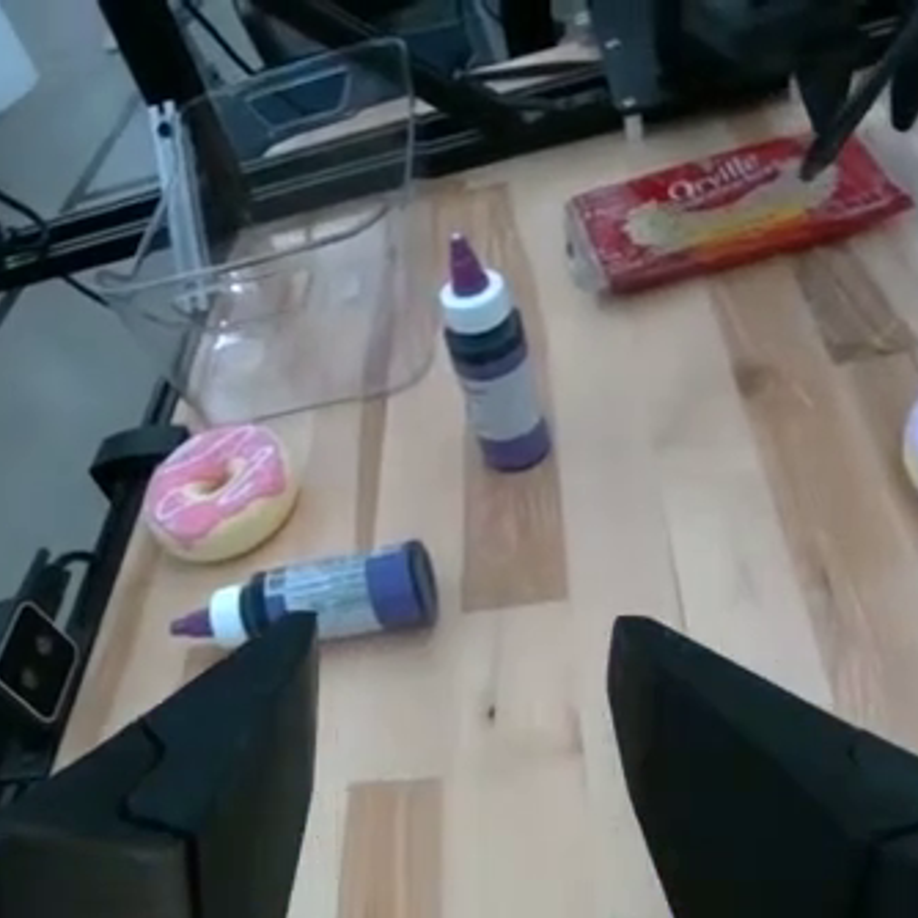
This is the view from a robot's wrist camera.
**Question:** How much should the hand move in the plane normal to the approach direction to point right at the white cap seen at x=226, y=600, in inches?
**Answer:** 3.1 in to the left, 4.8 in down

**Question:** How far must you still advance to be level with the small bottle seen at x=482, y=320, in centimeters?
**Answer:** 28.2 cm

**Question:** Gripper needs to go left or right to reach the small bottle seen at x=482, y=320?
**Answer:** Right

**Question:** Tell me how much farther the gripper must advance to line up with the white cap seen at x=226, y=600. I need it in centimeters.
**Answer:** 25.2 cm

